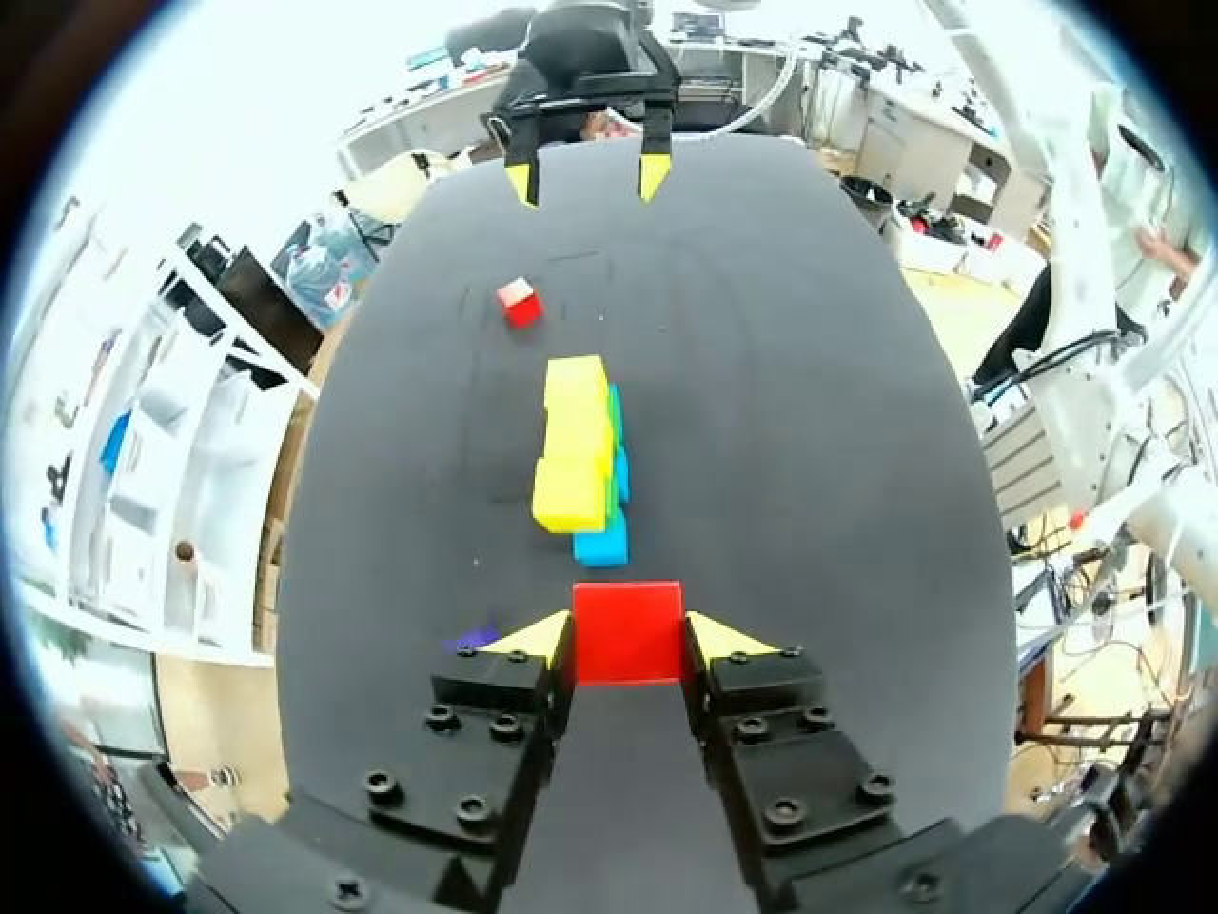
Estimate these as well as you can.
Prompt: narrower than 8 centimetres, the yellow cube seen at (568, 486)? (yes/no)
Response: Yes.

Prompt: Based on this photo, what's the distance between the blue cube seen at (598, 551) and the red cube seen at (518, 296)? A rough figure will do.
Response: Approximately 24 centimetres.

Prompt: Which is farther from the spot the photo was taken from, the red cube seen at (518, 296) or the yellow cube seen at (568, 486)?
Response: The more distant is the red cube.

